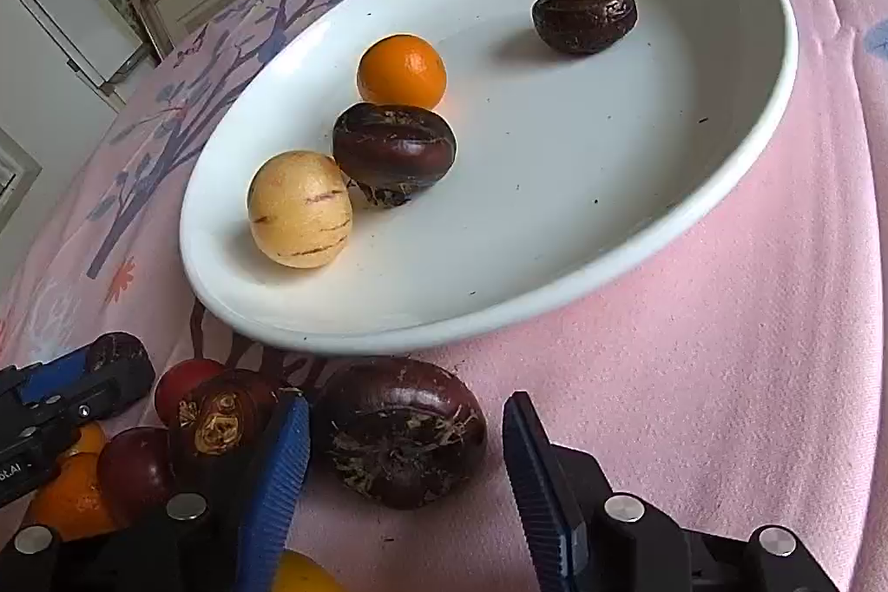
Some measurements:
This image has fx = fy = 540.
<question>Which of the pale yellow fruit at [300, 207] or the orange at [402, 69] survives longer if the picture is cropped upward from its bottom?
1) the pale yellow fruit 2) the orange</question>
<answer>2) the orange</answer>
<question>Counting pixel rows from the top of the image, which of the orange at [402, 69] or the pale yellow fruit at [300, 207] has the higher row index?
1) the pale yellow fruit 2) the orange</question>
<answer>1) the pale yellow fruit</answer>
